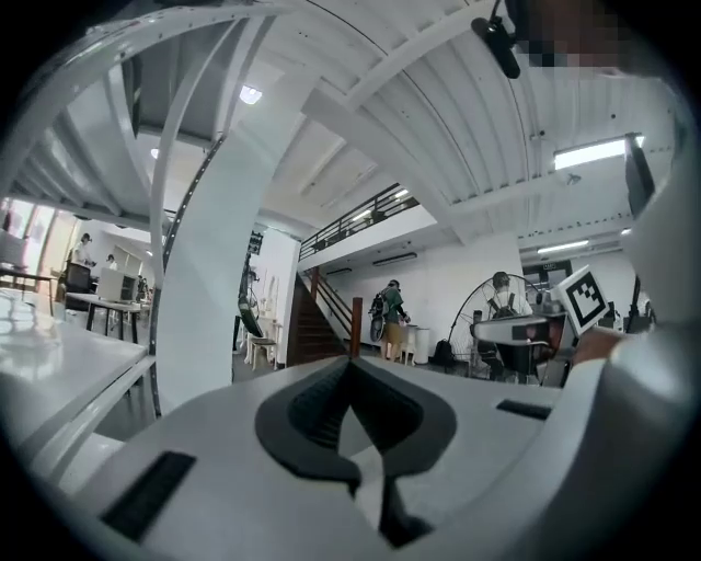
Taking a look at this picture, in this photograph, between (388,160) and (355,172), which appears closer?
(388,160)

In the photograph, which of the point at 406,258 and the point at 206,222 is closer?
the point at 206,222

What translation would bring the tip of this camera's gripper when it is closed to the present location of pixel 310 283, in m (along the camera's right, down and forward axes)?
(-1.295, 0.187, 5.482)

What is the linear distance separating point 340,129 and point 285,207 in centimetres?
588.2

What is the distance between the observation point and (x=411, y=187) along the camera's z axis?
1673 mm

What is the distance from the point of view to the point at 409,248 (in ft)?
12.382

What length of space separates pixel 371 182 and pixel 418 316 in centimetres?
485.7

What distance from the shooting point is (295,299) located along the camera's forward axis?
2578 mm

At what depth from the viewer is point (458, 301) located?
2.887 m

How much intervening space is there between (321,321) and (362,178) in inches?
197.07

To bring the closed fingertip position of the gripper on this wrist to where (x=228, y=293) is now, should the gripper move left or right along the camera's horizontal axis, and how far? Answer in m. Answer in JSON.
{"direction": "left", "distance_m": 0.342}

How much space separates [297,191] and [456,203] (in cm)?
630.9

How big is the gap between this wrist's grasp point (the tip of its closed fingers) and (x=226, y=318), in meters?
0.448

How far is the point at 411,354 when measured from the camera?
3.172m

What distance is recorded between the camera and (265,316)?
2.725 m

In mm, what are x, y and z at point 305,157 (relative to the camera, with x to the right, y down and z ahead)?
(-1445, -4042, 4772)

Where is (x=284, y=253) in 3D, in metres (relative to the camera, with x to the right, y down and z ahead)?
(-1.181, -0.422, 2.931)

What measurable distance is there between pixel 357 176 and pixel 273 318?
5.454 metres

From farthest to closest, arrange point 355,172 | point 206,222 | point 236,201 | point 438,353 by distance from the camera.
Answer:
point 355,172, point 438,353, point 236,201, point 206,222

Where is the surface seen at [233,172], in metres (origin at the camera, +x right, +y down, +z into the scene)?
(-0.372, -0.340, 0.421)

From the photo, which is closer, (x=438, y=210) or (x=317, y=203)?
(x=438, y=210)

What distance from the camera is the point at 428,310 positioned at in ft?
10.843

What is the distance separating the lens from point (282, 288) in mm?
2670

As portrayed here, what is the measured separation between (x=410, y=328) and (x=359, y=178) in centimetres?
519.1

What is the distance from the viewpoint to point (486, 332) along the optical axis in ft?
0.597

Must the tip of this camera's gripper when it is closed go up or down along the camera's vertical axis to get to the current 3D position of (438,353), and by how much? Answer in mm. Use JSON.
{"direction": "down", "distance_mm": 1472}

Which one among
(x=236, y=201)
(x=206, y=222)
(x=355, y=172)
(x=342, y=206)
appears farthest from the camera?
(x=342, y=206)
